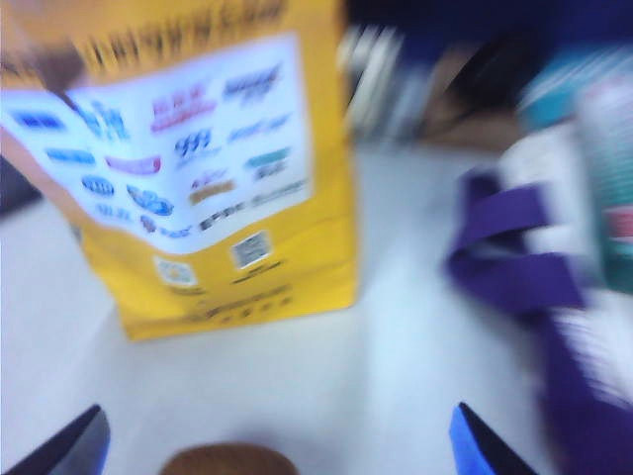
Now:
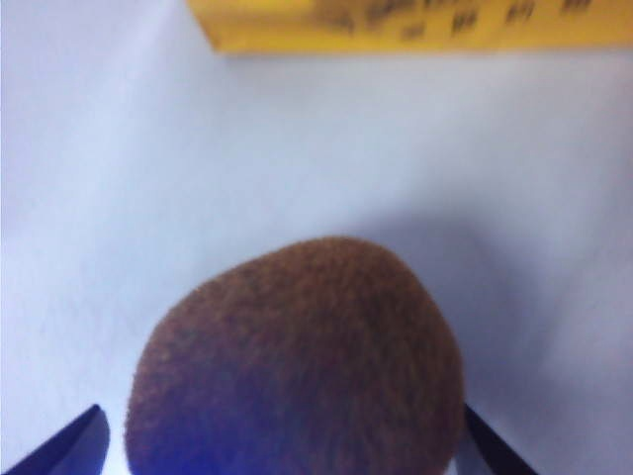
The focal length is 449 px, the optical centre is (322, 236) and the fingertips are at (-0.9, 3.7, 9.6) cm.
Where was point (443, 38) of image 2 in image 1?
[241, 320]
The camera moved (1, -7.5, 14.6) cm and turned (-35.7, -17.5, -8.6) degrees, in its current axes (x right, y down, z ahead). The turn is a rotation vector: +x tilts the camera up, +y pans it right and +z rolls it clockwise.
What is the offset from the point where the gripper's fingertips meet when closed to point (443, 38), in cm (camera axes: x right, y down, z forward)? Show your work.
Match in image 1: (241, 320)
Lens distortion: small
Corrected for the turn = (241, 320) rotated by (35.7, 17.5, 8.6) degrees = (393, 21)
Disparity in x = 393 - 443 = -50 px
Pixels from centre = 393 - 322 = 71 px
Depth = (focal length * move right - pixels from centre * move ahead) / disparity = (449 * 1 - 71 * 14.6) / (-50) = (449 - 1036.6) / (-50) = -587.6 / (-50) = 11.8 cm
Right of the camera = (x - centre x) * depth / focal length = (443 - 322) * 11.8 / 449 = 3.2 cm
Down from the camera = (y - centre y) * depth / focal length = (38 - 236) * 11.8 / 449 = -5.2 cm
Offset = (right, down, depth) - fingertips = (3.2, -5.2, 11.8) - (-0.9, 3.7, 9.6) = (4.1, -8.9, 2.2) cm
Between the fingers? no
